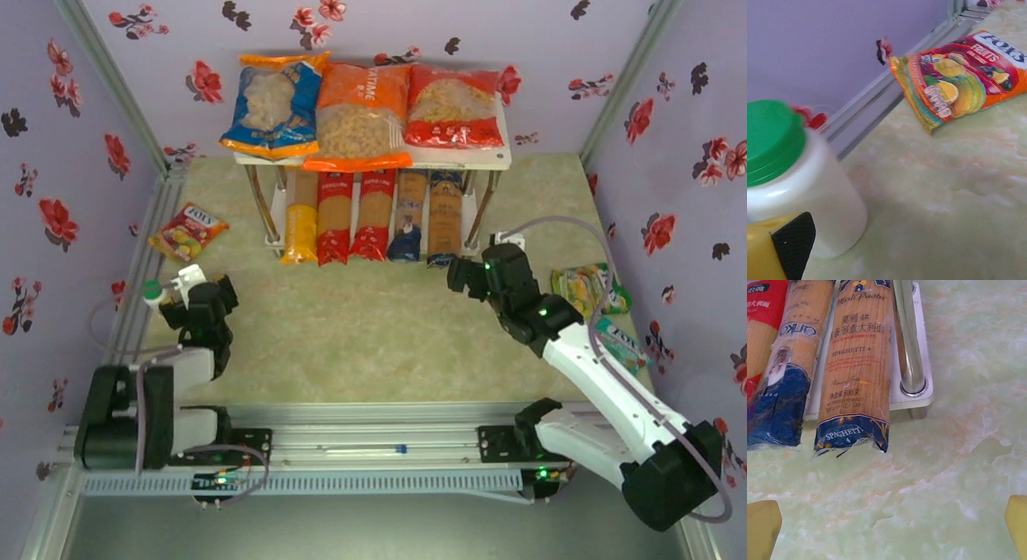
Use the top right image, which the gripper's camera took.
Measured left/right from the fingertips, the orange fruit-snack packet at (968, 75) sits 4.4 cm to the right.
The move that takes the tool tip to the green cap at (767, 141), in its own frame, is 6.3 cm to the left, 2.8 cm up and 0.9 cm forward.
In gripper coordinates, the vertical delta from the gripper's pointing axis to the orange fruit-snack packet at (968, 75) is 1.5 cm up.
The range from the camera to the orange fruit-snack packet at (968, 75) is 23.5 cm.
